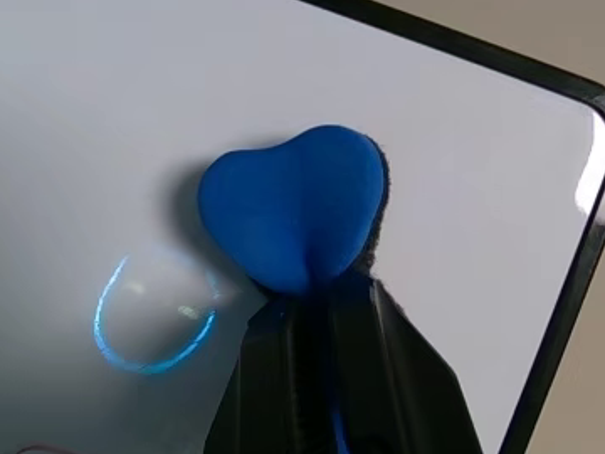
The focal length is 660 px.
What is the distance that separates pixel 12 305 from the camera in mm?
171

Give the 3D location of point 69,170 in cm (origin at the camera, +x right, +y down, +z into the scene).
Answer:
(-6.0, -1.4, 17.1)

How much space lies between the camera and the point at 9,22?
0.170 m

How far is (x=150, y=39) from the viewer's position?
0.172m

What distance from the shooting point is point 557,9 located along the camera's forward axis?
0.181 m

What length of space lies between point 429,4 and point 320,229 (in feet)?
0.274

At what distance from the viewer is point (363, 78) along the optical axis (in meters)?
0.174

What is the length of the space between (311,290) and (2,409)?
0.325 feet

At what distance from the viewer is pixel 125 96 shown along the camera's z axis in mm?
171

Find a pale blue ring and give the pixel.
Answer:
[157, 311]

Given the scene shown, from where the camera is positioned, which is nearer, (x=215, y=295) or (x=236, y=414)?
(x=236, y=414)

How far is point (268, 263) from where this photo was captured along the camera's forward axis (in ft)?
0.429

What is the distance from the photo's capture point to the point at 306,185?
133mm

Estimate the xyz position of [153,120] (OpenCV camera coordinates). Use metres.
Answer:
(-0.038, -0.027, 0.172)

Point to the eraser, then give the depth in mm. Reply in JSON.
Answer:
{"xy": [291, 205], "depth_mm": 133}

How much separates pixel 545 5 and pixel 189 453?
0.505 ft

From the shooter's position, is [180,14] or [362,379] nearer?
[362,379]

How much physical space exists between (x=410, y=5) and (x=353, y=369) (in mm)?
118
